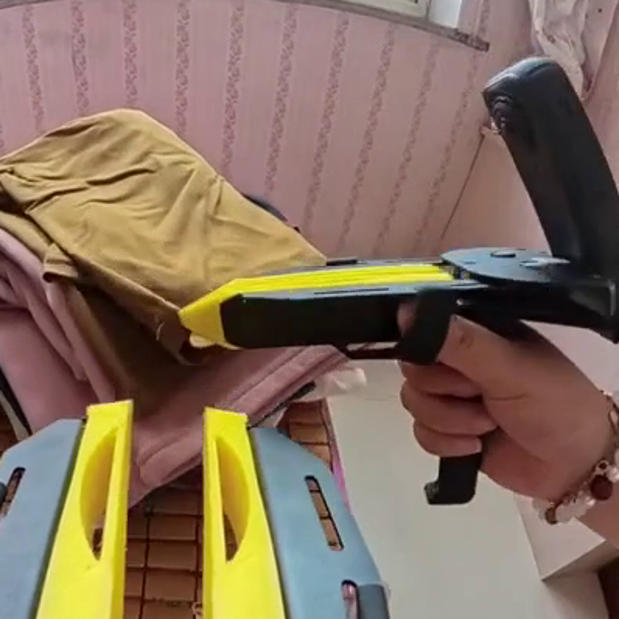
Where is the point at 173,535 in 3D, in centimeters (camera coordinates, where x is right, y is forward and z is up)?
(-9.9, 29.7, -17.4)

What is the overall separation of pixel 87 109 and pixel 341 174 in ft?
2.285

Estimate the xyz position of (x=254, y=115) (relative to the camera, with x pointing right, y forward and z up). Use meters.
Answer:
(-0.116, 1.113, 0.506)

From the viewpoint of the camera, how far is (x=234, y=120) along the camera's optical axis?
110.5 centimetres

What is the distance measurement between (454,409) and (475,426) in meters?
0.013

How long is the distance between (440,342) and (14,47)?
1223mm

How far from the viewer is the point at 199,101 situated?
105.8 centimetres

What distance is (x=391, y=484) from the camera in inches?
41.59

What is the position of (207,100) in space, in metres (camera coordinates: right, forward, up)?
(-0.225, 1.062, 0.542)

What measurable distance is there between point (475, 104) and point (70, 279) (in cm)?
128.2

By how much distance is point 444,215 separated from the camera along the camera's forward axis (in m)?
1.400

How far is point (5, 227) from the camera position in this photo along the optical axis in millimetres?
285

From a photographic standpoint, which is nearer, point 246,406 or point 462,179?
point 246,406

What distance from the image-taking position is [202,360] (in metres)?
0.277

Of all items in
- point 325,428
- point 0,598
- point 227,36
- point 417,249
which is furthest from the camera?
point 417,249

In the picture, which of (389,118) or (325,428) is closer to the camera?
(325,428)

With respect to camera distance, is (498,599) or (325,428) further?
(498,599)

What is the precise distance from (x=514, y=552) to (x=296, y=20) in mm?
1394

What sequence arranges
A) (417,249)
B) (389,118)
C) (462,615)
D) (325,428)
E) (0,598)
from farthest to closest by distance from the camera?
(417,249) > (389,118) > (462,615) > (325,428) > (0,598)

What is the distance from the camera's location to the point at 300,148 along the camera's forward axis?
3.898ft

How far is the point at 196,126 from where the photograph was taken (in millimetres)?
1091

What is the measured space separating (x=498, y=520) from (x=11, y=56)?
1.708 meters

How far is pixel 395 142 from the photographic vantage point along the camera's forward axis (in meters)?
1.229
